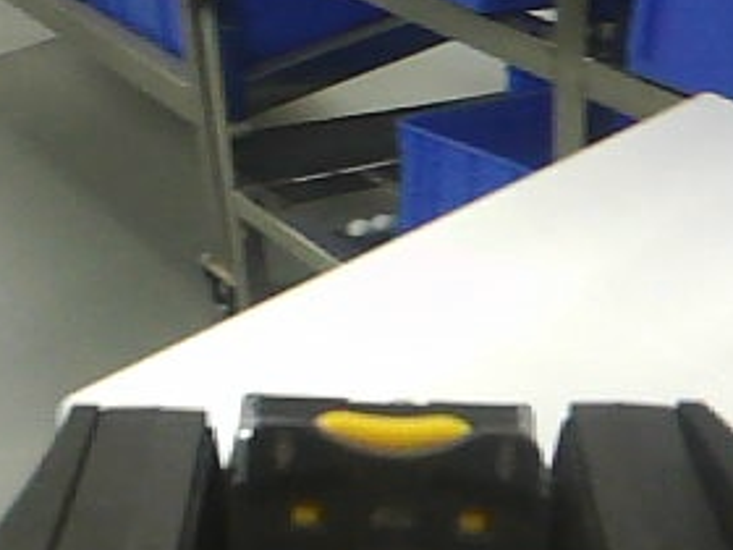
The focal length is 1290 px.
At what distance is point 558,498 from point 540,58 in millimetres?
1044

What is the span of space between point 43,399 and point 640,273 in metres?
1.276

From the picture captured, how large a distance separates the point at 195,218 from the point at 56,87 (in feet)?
2.230

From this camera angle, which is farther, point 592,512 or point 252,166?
point 252,166

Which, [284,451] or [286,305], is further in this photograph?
[286,305]

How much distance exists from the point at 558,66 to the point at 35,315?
113.9cm

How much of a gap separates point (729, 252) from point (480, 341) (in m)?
0.156

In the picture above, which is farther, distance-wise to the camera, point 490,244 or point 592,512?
point 490,244

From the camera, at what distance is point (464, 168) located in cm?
150.9

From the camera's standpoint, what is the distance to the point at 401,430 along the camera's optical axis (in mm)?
115

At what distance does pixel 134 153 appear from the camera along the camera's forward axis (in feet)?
7.963

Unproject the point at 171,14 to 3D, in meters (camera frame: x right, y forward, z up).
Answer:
(-0.275, 1.807, 0.367)

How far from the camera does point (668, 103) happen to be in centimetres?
102.5

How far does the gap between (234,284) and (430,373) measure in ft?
3.971

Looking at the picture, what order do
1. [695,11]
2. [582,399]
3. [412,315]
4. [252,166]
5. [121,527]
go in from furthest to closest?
[252,166]
[695,11]
[412,315]
[582,399]
[121,527]

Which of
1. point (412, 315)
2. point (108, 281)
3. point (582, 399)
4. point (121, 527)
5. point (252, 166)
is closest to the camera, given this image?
point (121, 527)

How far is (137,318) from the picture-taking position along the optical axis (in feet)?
6.457

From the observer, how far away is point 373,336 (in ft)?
2.243

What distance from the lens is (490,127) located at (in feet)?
5.553

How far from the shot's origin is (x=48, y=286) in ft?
6.777

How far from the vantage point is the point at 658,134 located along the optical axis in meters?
0.832

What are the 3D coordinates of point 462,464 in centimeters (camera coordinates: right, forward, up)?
(0.8, 11.2, -1.6)

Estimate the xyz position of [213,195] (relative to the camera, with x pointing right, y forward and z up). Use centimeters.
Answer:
(-21.2, 179.6, 11.1)
